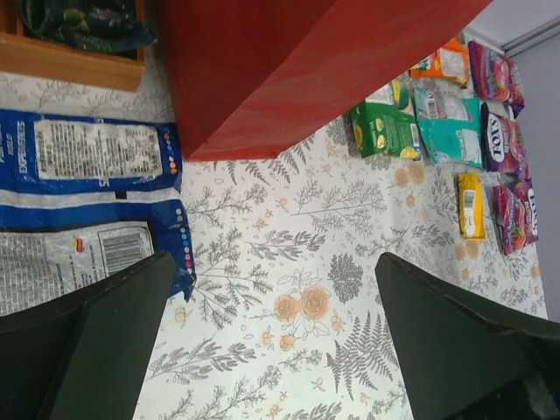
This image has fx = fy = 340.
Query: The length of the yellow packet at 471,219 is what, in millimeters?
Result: approx. 115 mm
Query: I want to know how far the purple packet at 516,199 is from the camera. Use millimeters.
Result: approx. 654 mm
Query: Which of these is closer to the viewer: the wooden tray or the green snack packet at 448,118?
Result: the wooden tray
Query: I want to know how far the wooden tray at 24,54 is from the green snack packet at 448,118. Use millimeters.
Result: approx. 585 mm
